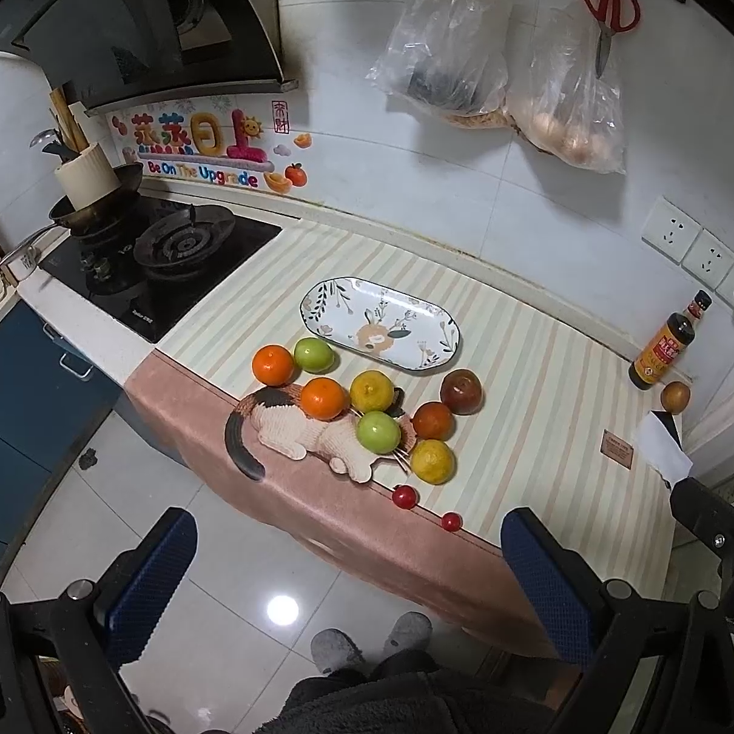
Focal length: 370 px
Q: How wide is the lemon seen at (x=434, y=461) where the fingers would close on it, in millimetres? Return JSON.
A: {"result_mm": 60}
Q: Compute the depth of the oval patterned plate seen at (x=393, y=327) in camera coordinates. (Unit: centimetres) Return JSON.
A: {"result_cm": 63.3}
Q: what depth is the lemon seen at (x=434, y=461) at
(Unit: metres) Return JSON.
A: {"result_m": 0.464}
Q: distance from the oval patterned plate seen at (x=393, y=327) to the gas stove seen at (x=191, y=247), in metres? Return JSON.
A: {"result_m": 0.503}
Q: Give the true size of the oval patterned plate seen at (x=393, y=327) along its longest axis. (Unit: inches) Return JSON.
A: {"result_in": 11.1}
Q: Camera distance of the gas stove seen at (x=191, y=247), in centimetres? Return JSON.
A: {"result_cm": 74.8}
